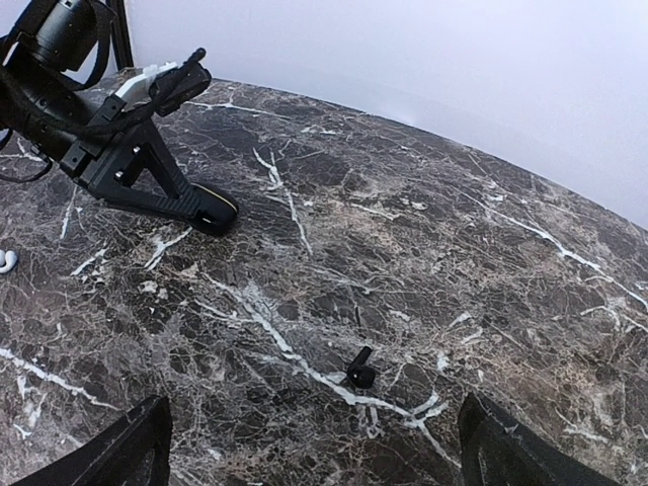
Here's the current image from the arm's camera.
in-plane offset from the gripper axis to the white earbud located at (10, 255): left: 29.1 centimetres and down: 2.8 centimetres
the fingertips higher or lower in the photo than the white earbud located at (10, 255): lower
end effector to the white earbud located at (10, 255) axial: 15.2 centimetres
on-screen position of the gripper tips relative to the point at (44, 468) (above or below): above
